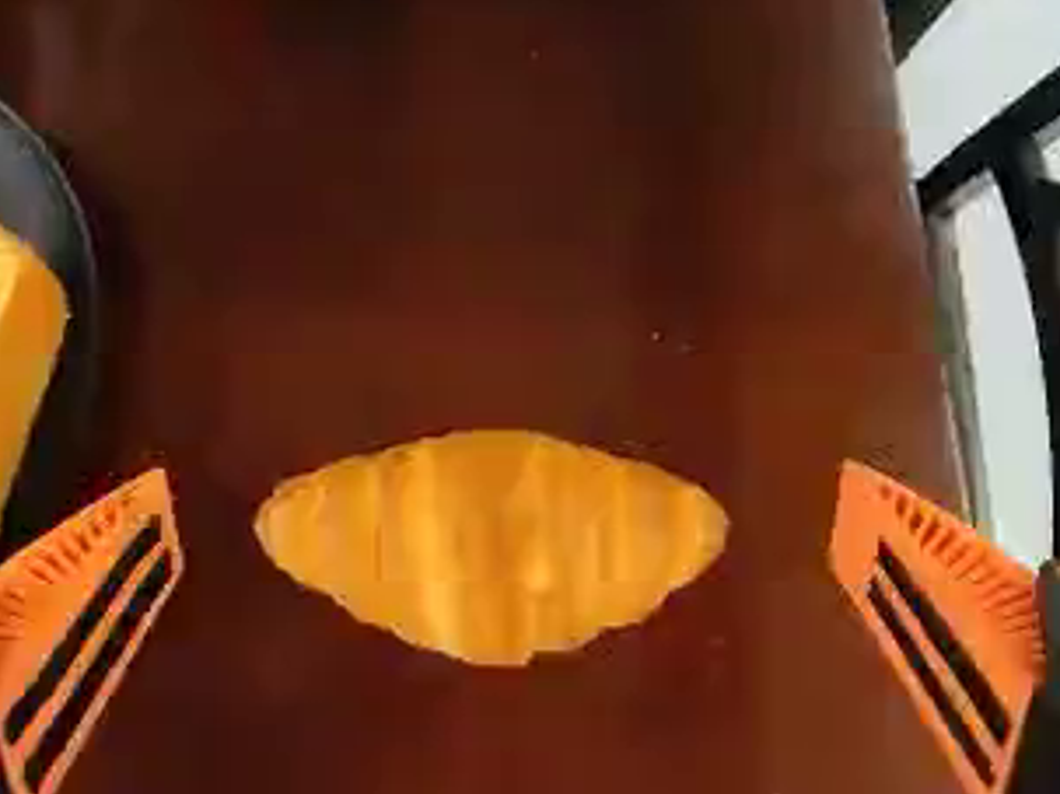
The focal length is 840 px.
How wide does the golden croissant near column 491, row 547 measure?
~65 millimeters
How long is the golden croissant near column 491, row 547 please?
~120 millimeters
